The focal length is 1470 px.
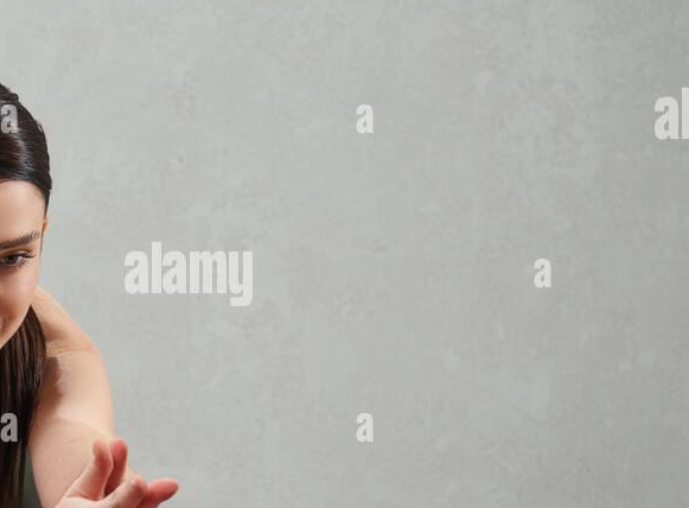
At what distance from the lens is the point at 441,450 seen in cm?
352

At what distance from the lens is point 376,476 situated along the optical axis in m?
3.47

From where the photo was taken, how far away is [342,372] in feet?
11.4

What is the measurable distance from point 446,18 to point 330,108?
38 centimetres

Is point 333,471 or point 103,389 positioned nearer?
point 103,389

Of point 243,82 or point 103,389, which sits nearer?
point 103,389

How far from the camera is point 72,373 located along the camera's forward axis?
163 centimetres

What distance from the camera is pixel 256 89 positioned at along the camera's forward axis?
3515 millimetres

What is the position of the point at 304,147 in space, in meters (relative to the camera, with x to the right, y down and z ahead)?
(-0.10, -0.25, 3.51)

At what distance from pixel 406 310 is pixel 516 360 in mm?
299

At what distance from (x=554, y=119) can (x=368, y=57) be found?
49 cm

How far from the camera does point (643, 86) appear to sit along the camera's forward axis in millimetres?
3772

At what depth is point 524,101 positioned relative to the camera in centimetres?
369

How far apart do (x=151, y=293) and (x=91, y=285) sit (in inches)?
5.5

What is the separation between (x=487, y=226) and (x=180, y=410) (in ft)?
2.85

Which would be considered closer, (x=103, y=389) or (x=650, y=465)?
(x=103, y=389)

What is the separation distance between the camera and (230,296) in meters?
3.45

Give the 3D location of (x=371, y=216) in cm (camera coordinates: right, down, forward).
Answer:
(6, -9, 354)

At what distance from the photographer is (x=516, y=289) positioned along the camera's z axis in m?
3.61

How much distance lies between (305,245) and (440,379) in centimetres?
46

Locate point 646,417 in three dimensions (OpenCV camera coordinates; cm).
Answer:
(73, 40, 365)
